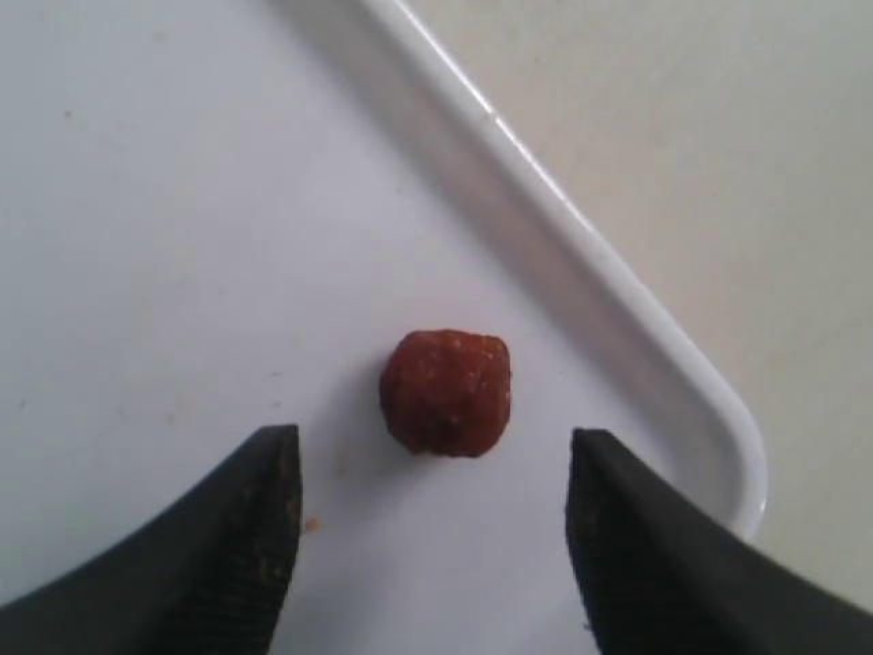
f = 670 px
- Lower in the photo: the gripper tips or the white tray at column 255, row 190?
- The gripper tips.
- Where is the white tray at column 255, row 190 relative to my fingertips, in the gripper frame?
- 40 mm to the left, 43 mm up, 41 mm forward.
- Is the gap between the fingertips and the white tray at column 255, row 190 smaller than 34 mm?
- No.
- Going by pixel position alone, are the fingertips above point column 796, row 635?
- Yes.
